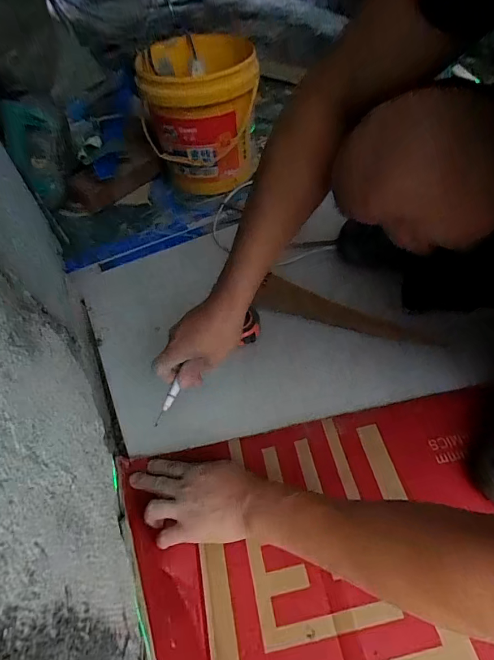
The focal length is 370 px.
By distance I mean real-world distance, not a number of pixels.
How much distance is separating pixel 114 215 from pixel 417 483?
0.76 meters

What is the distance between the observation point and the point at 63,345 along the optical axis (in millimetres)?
388

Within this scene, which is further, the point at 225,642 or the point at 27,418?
the point at 225,642

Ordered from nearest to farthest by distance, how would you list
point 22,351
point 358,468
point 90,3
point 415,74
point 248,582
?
point 22,351 → point 415,74 → point 248,582 → point 358,468 → point 90,3

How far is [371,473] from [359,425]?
0.06m

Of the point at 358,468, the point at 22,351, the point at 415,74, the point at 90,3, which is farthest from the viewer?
the point at 90,3

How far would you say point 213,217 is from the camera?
31.83 inches

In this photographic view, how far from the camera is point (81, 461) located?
0.31 meters

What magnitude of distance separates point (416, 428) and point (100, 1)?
4.511 ft

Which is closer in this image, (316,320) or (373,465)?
(373,465)

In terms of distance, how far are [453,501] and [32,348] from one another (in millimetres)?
488

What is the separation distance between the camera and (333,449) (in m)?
0.49

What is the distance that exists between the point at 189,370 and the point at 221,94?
533mm

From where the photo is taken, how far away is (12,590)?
0.17 meters

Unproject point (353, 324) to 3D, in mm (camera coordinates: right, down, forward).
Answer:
(176, -10, 614)

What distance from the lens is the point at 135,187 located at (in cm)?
84.7

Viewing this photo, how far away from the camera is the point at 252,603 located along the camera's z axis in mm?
399

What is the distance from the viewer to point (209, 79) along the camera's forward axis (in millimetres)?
660

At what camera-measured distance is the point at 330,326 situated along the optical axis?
2.043ft

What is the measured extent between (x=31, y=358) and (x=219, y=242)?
1.767 feet

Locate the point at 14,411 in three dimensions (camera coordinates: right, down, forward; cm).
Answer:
(-14.4, 5.0, 23.0)

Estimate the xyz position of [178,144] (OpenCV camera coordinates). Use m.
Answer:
(-0.141, -0.380, 0.759)
